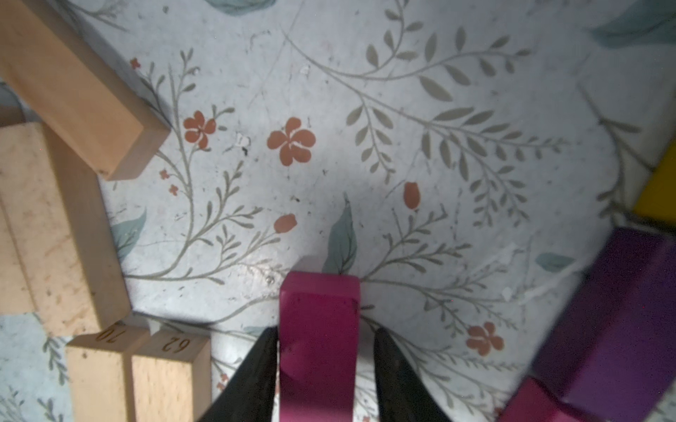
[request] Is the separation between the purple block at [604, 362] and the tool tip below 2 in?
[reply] no
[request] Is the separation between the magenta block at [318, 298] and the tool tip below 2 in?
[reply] yes
